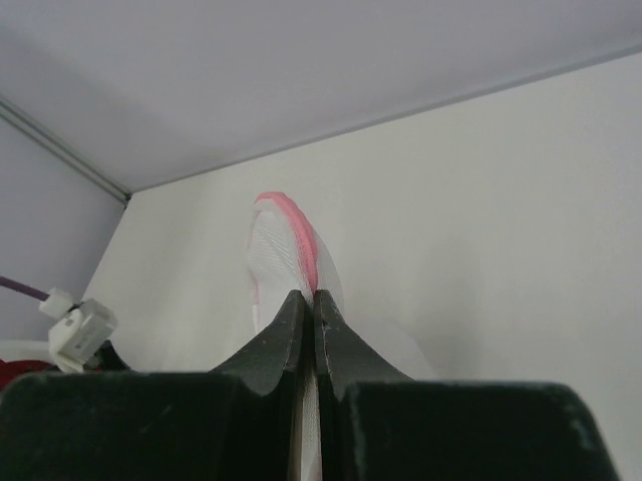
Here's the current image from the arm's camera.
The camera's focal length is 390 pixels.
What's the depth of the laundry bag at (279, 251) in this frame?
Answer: about 16.6cm
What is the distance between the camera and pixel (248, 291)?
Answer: about 60.4cm
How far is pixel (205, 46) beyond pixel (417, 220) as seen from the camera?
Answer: about 9.9cm
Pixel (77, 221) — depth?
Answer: about 92.0cm
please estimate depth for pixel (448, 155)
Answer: about 55.6cm
